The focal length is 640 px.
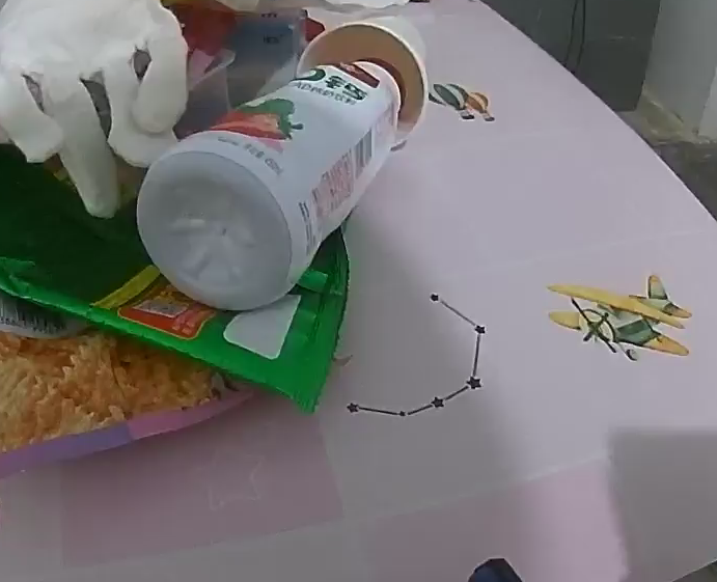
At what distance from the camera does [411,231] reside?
29.6 cm

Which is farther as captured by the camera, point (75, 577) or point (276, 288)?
point (276, 288)

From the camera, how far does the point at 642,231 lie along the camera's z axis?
12.32 inches

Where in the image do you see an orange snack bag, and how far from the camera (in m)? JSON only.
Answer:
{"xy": [74, 389], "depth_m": 0.189}

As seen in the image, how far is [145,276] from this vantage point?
0.758 feet

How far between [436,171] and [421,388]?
143 millimetres

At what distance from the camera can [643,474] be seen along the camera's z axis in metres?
0.209

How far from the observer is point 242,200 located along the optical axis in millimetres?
201

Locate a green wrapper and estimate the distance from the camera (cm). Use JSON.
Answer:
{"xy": [43, 244], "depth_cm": 22.5}

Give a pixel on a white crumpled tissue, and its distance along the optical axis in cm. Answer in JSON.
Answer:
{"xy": [85, 46], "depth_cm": 22.6}

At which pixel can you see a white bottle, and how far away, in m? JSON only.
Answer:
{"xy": [260, 191], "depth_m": 0.198}

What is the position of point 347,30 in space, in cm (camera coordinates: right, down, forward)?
(0.0, -13.6, 31.5)

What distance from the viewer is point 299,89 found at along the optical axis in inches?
9.77

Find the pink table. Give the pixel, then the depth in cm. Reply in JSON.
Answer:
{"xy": [574, 233], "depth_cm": 30.4}

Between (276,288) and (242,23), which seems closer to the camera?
(276,288)

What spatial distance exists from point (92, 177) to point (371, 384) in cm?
13.2

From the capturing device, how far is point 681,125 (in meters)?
1.411

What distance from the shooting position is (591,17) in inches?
46.15

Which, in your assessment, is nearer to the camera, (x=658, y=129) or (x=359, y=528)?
(x=359, y=528)

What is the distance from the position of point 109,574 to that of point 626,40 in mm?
1433

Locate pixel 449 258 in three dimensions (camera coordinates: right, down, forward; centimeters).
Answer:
(4.1, -1.5, 28.4)

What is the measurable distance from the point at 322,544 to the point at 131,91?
6.95 inches

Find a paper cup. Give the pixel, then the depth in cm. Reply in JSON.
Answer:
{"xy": [376, 46], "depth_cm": 31.5}
